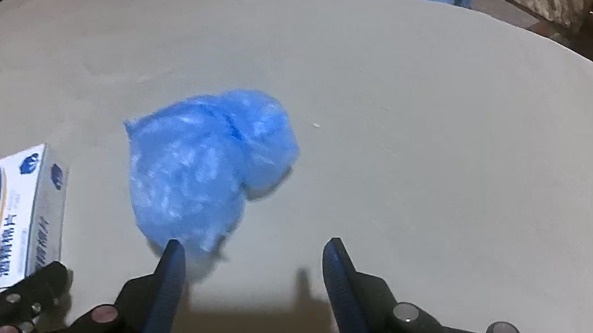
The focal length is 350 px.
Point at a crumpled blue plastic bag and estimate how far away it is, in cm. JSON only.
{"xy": [205, 174], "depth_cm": 15.5}
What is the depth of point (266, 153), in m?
0.174
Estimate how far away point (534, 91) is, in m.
0.228
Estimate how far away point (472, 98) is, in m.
0.230
